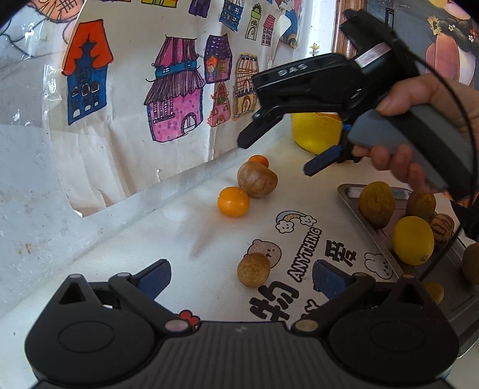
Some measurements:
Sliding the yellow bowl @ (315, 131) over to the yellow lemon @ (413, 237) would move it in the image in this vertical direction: down.
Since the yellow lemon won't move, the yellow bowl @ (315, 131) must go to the right in the image to meet it.
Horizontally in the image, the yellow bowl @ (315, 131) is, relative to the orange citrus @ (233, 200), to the right.
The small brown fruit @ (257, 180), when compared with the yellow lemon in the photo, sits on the left.
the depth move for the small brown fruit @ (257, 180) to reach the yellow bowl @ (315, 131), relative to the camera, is farther
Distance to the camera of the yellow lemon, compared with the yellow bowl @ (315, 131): closer.
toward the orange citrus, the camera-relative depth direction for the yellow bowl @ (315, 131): closer
